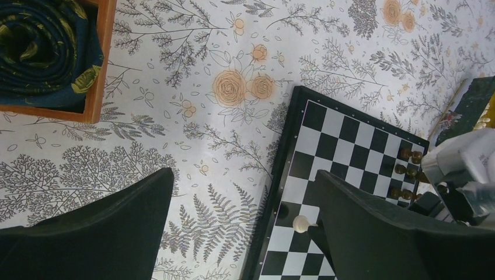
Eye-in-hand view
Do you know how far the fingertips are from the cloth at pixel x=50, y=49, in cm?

17.0 centimeters

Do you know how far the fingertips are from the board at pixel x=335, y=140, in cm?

21.7 centimeters

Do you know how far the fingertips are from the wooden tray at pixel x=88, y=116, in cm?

12.7 centimeters

